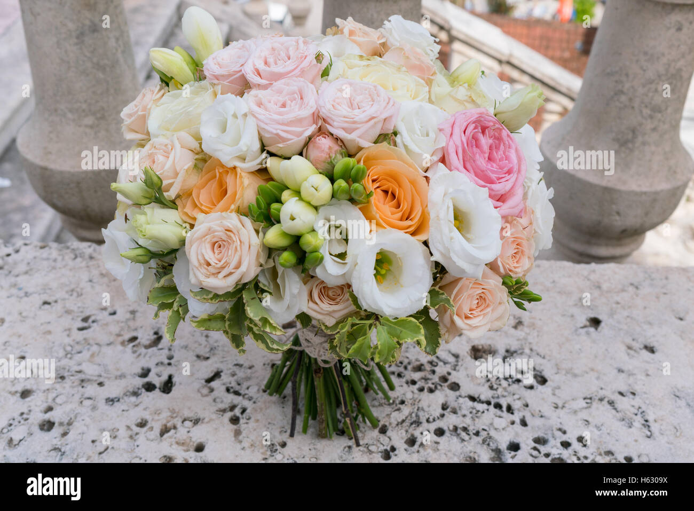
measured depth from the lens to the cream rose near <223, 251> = 0.485 metres
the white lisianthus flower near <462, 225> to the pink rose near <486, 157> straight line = 0.044 metres
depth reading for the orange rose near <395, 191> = 0.501 metres
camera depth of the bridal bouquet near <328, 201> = 0.493 metres
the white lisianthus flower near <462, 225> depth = 0.512 metres
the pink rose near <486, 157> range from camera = 0.509 metres
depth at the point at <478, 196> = 0.490 metres
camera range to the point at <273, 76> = 0.521 metres
